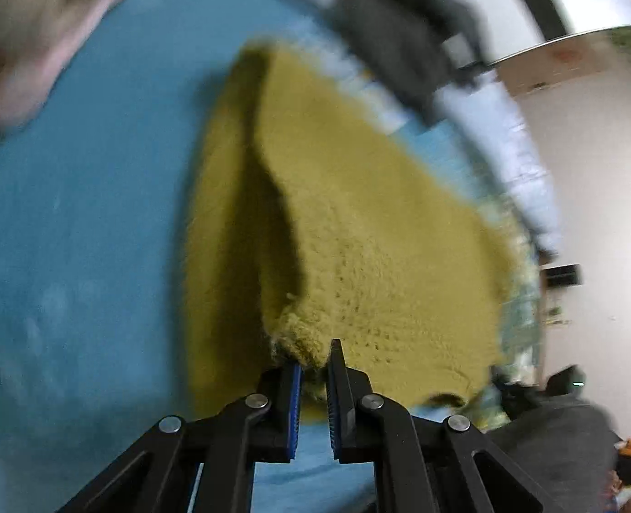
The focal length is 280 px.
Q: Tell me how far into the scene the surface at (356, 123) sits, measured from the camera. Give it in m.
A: 0.217 m
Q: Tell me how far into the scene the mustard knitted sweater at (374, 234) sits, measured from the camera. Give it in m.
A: 0.197 m
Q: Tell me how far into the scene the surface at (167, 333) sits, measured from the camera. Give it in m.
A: 0.131 m
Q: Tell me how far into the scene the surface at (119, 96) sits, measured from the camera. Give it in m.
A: 0.127 m
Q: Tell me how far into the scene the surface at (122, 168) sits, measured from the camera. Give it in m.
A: 0.127 m
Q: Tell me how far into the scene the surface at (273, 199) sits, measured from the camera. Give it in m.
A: 0.149 m
